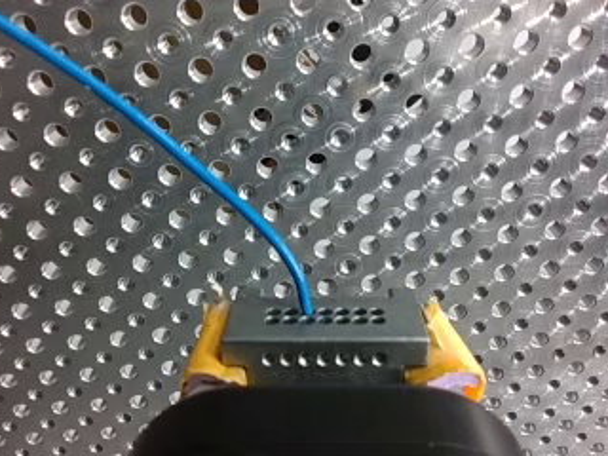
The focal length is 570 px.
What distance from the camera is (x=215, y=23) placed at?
8.21 inches

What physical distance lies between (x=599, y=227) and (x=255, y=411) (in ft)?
0.712

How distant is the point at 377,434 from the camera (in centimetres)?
7.6

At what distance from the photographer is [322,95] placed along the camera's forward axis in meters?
0.221

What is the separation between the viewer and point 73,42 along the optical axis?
0.694 feet

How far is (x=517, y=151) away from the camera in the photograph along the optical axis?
0.232 meters

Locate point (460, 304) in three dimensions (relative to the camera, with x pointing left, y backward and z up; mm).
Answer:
(-74, -268, -36)

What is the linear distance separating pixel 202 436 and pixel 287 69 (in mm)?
164

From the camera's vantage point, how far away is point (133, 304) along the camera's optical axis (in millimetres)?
265

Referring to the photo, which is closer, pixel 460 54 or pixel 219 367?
pixel 219 367

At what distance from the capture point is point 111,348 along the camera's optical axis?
27.6 cm

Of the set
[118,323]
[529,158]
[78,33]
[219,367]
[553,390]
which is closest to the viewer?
[219,367]

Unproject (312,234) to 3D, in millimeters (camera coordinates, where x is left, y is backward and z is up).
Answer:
(-4, -248, -3)

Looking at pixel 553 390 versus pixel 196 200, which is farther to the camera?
pixel 553 390

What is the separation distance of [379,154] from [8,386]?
0.215 meters

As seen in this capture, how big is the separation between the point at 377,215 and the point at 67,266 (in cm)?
13.8

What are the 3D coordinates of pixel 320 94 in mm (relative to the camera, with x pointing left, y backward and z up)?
(-6, -220, 51)

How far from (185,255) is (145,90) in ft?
0.244

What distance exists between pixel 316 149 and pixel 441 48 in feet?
0.197

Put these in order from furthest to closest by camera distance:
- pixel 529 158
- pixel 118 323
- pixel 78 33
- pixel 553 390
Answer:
pixel 553 390
pixel 118 323
pixel 529 158
pixel 78 33

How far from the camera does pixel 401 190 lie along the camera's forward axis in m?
0.239

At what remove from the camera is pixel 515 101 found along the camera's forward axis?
0.223m

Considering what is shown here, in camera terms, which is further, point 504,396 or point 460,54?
point 504,396
